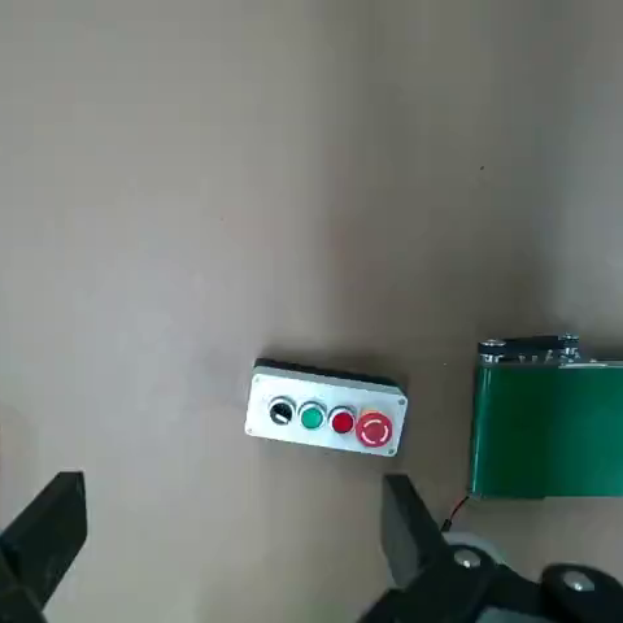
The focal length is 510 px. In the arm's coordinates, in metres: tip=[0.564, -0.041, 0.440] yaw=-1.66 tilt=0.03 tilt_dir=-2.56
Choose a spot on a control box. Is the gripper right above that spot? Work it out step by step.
Control box: pixel (306, 405)
Spot straight below the gripper: (257, 306)
Error right in the picture ≈ 0.053 m
Error up in the picture ≈ -0.100 m
Picture right, in the arm's axes = (cos(yaw), sin(yaw)) = (cos(-1.66), sin(-1.66)) = (-0.089, -0.996)
Picture up, in the arm's axes = (-sin(yaw), cos(yaw)) = (0.996, -0.089)
Move = error right × picture right + error up × picture up = 0.053 × (-0.089, -0.996) + (-0.100) × (0.996, -0.089) = (-0.104, -0.044) m
New position = tip + move = (0.564, -0.041) + (-0.104, -0.044) = (0.460, -0.085) m
Length of the move = √((-0.104)² + (-0.044)²) = 0.113 m
Lined up (within 0.02 m)? 0.113 ≥ 0.02, so no
